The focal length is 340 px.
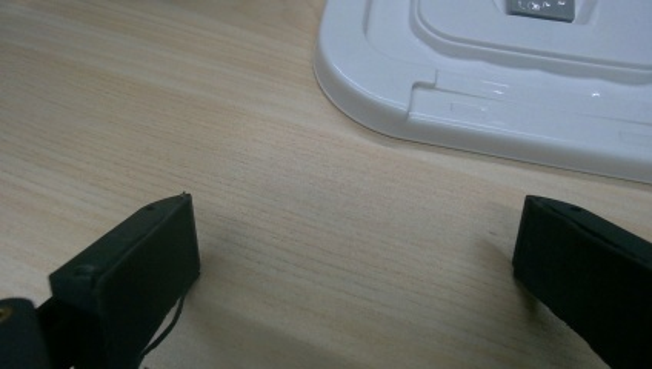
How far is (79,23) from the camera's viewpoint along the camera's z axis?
147 millimetres

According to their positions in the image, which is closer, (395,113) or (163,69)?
(395,113)

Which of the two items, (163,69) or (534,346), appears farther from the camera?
(163,69)

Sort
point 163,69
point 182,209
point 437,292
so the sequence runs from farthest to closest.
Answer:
point 163,69 > point 437,292 > point 182,209

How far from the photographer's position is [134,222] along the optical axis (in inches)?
2.59

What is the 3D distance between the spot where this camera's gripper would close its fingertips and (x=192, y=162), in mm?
56

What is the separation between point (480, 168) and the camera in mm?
113

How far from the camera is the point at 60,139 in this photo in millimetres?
120

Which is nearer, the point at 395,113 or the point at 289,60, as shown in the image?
the point at 395,113

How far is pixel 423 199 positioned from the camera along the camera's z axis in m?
0.108

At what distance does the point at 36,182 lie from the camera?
0.112 meters

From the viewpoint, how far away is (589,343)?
66 millimetres

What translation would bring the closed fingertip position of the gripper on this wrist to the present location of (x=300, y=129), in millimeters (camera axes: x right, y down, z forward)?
(-18, -26, 8)

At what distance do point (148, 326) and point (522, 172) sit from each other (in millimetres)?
116

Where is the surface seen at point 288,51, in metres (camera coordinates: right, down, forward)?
(-0.015, -0.055, 0.139)

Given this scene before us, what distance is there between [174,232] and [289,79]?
0.082 metres

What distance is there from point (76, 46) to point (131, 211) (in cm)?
8.7

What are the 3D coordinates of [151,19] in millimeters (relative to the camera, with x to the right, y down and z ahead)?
(-78, -74, 148)

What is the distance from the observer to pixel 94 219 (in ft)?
0.347

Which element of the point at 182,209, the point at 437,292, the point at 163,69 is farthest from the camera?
the point at 163,69

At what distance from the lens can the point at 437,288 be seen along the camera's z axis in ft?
0.314

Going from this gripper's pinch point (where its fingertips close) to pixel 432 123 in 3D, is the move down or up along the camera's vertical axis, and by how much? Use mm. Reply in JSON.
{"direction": "up", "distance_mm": 26}

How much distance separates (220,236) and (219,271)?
1.1 cm

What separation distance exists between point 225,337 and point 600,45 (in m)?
0.162

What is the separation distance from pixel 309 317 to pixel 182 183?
0.060 meters

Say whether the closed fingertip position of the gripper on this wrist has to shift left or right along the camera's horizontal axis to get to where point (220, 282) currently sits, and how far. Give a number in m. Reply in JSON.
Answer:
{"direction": "left", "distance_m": 0.039}

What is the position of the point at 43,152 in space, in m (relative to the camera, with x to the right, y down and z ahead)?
(-0.099, -0.011, 0.117)
